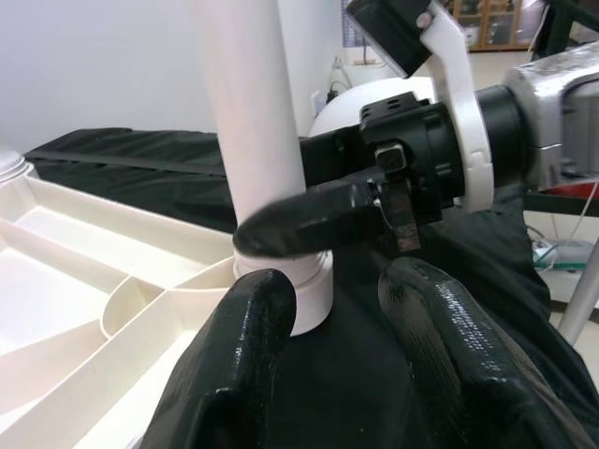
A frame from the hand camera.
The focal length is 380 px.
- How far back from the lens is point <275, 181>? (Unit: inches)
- Approx. 6.4 inches.
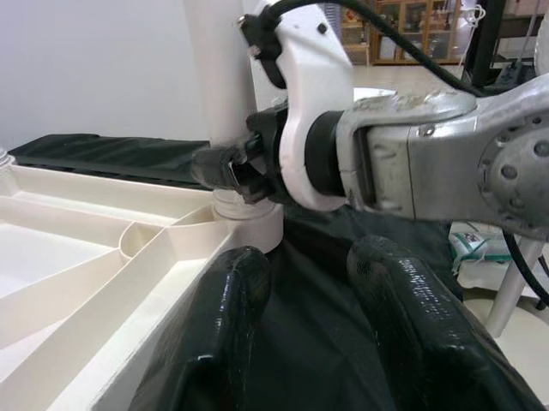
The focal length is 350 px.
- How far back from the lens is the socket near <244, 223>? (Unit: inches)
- Approx. 10.3 inches.
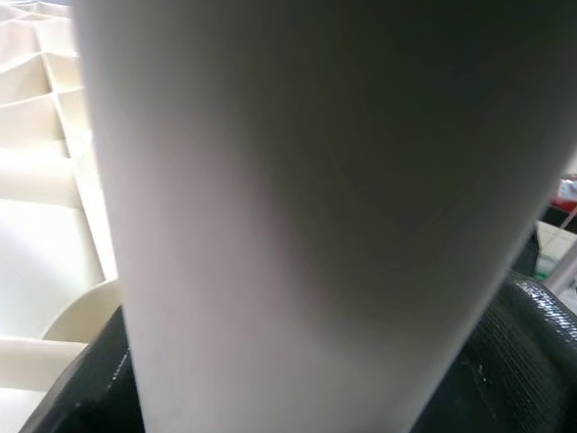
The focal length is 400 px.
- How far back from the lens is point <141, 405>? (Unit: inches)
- Approx. 2.5 inches.
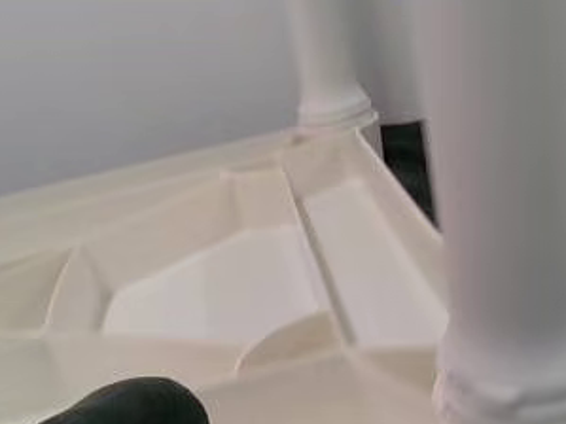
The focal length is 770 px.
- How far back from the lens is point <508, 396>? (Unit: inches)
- Approx. 7.1 inches.
